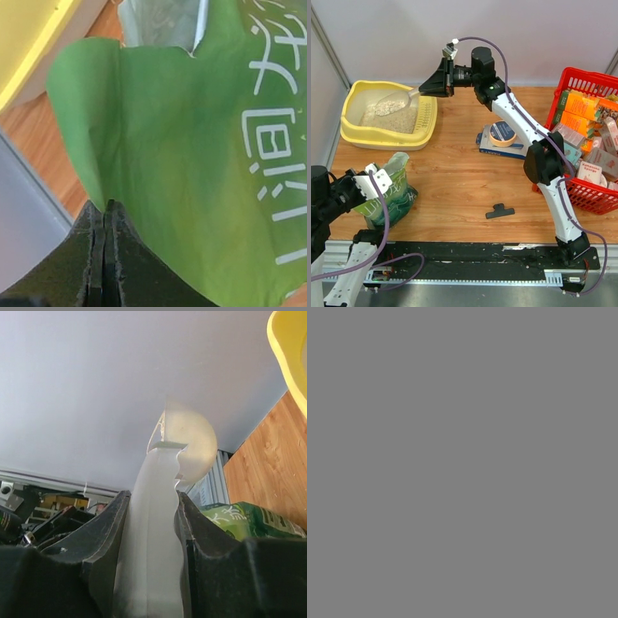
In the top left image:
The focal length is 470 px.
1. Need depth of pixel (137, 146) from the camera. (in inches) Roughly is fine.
6 inches
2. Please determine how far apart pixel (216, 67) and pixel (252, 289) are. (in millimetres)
91 millimetres
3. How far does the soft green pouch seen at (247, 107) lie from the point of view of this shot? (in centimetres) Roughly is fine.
20 centimetres
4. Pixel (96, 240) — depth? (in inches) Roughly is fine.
4 inches
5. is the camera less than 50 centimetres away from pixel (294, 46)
yep
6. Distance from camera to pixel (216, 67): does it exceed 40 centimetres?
nope
